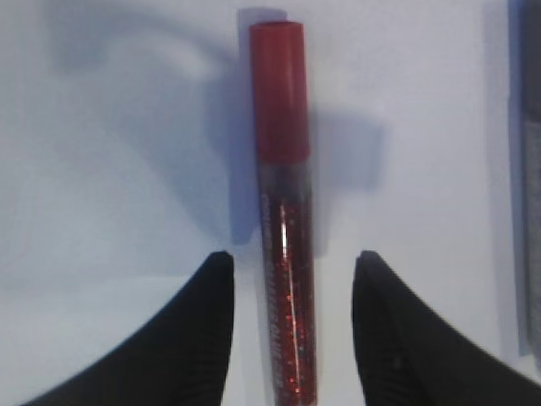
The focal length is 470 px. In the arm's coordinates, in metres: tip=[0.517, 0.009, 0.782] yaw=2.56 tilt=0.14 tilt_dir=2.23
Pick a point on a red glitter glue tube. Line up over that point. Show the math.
Red glitter glue tube: at (286, 234)
Going straight down, the gripper lands at: (292, 272)
Offset right in the image ~ -0.002 m
Offset up in the image ~ 0.012 m
Image right, in the arm's axes = (cos(yaw), sin(yaw)) = (cos(2.56), sin(2.56)) = (-0.836, 0.549)
Image up, in the arm's axes = (-sin(yaw), cos(yaw)) = (-0.549, -0.836)
Move = offset right * image right + offset up * image up = -0.002 * (-0.836, 0.549) + 0.012 * (-0.549, -0.836) = (-0.005, -0.011) m
Goal = tip + move = (0.517, 0.009) + (-0.005, -0.011) = (0.512, -0.002) m
Length of the move = sqrt((-0.005)**2 + (-0.011)**2) = 0.012 m
Lined up before the move (within 0.02 m)? 0.012 < 0.02, so yes
